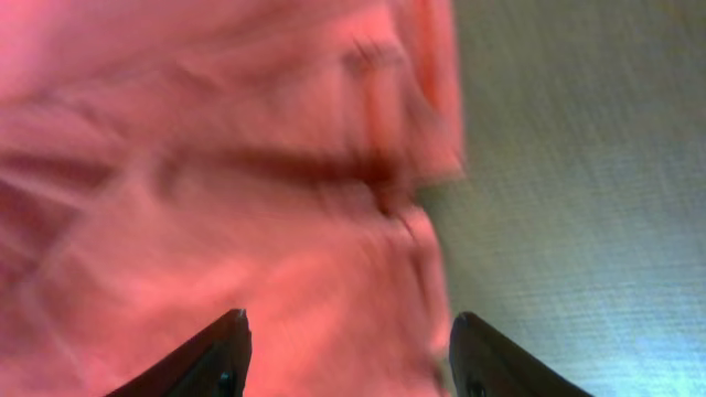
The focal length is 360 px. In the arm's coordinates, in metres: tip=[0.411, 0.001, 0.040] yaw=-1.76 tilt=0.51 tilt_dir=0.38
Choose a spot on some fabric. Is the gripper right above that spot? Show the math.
Fabric: at (148, 202)
Where the gripper would land: (387, 283)
Error right in the image ≈ -0.123 m
Error up in the image ≈ 0.031 m
Image right, in the arm's axes = (cos(yaw), sin(yaw)) = (cos(-1.76), sin(-1.76)) = (-0.188, -0.982)
Image up, in the arm's axes = (-sin(yaw), cos(yaw)) = (0.982, -0.188)
Move = error right × image right + error up × image up = -0.123 × (-0.188, -0.982) + 0.031 × (0.982, -0.188) = (0.054, 0.115) m
Goal = tip + move = (0.411, 0.001) + (0.054, 0.115) = (0.465, 0.116) m
Length of the move = √(0.054² + 0.115²) = 0.127 m
Lined up (within 0.02 m)? 0.127 ≥ 0.02, so no
